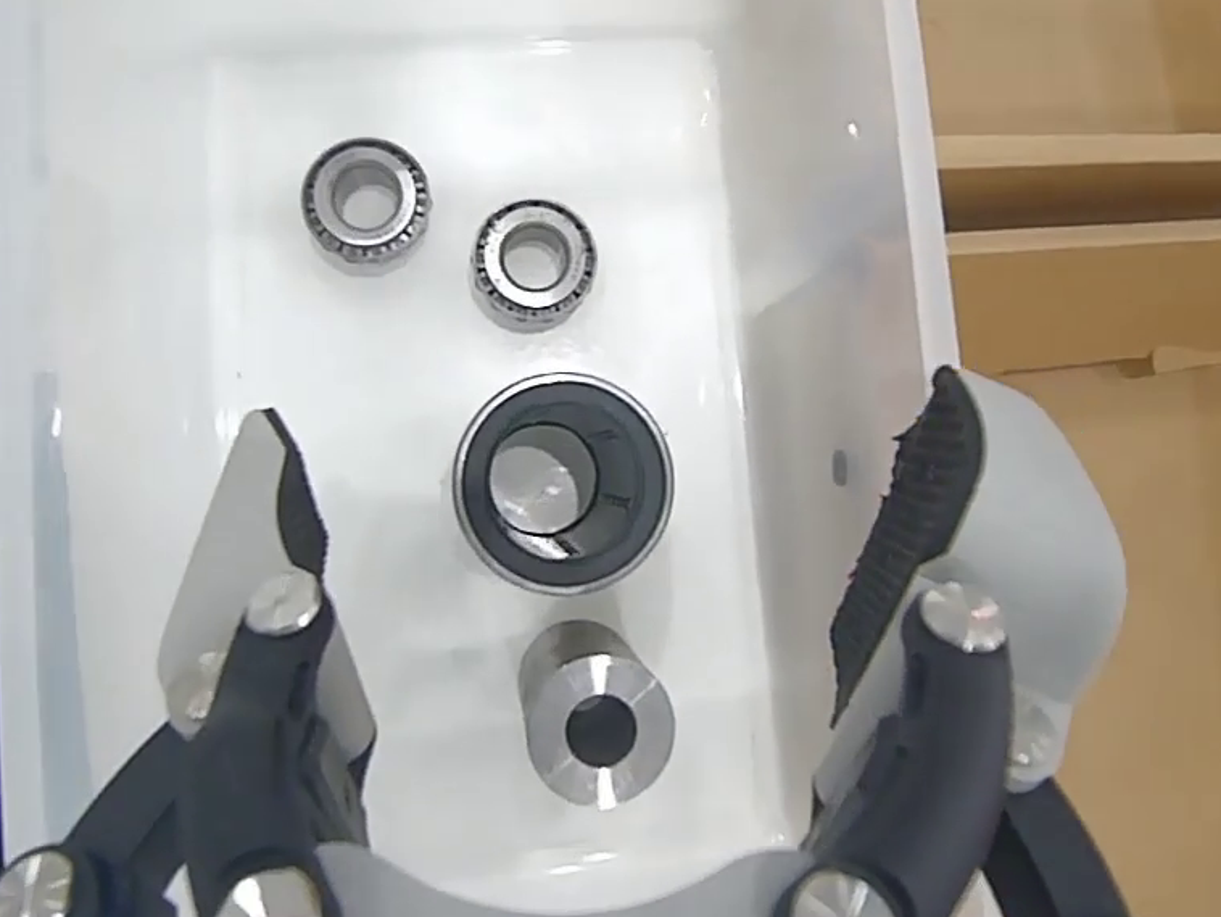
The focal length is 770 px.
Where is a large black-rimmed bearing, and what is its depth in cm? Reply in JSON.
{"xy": [562, 477], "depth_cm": 24.4}
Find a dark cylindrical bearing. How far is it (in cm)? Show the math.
Pixel: (363, 194)
Edges: (302, 201), (430, 201)
Apparent size = 430 - 302 = 128 px
Actual size ≈ 3.8 cm
Depth = focal length × actual size / apparent size = 770 × 3.8 / 128 = 22.9 cm
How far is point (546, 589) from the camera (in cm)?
17.5
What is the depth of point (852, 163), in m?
0.186
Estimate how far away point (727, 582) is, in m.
0.248
